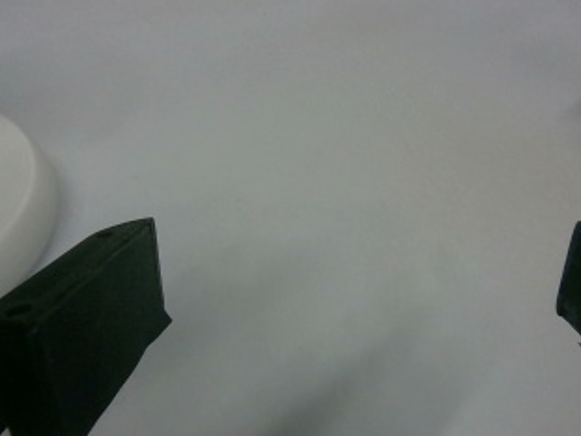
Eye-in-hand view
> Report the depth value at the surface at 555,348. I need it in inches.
7.3 in
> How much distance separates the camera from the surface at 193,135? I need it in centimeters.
24.0 cm
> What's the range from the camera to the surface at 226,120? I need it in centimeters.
25.1 cm
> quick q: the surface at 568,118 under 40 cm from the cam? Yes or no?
yes
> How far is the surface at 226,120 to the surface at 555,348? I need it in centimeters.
21.7 cm
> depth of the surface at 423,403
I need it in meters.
0.164 m
